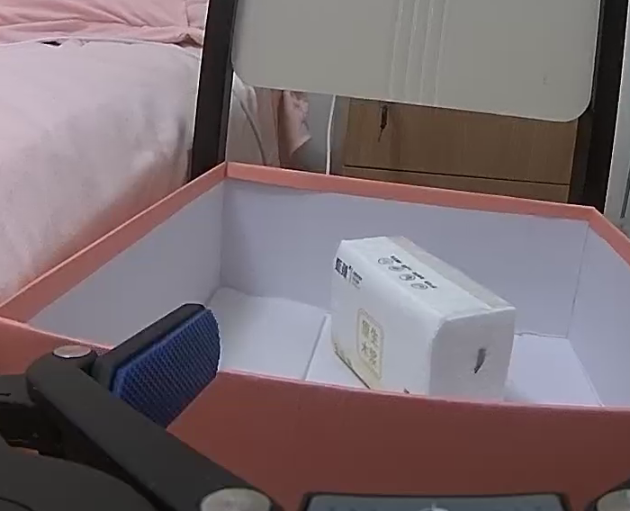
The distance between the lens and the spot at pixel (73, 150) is 366 millimeters.
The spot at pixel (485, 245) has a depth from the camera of 520 millimeters.
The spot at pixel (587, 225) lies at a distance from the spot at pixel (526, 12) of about 178 millimeters.
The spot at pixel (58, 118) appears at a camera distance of 383 millimeters.
